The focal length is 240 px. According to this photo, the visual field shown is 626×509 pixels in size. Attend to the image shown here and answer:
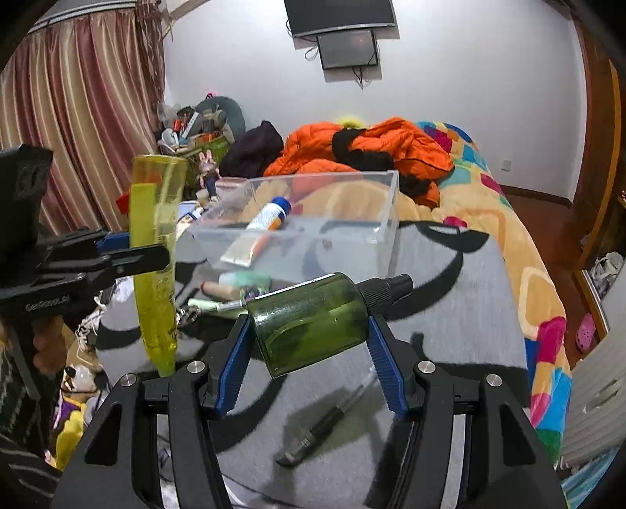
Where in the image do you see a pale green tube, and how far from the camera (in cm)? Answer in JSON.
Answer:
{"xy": [245, 280], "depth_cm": 28.7}

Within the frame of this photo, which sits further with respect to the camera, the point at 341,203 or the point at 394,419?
the point at 341,203

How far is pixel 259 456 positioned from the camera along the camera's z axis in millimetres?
142

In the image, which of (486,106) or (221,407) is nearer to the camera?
(221,407)

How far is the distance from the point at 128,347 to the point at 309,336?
0.30 metres

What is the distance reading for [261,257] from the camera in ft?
0.91

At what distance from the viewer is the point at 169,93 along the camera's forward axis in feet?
5.45

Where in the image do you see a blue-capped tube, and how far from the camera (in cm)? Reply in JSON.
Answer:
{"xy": [266, 219], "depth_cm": 35.7}

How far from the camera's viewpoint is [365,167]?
0.63 m

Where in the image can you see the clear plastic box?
[313, 219]

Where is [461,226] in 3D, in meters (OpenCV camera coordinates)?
(0.400, -0.089, 0.533)

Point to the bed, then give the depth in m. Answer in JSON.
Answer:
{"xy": [450, 298], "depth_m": 0.219}

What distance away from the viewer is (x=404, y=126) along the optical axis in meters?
0.76

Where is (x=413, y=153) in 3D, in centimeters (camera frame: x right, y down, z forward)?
(36.3, -36.9, 71.9)

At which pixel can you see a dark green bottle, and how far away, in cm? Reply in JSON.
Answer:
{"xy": [309, 321], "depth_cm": 10.1}

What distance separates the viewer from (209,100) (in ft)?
5.31

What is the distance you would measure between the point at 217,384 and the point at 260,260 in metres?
0.22

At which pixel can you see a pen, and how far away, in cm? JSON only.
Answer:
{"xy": [325, 423], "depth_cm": 15.5}

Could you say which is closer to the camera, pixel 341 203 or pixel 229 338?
pixel 229 338

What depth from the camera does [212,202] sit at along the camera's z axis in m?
1.15

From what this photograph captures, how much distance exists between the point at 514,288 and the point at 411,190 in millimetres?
393

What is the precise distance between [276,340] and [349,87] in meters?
1.87

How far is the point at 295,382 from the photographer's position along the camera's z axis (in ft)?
0.64
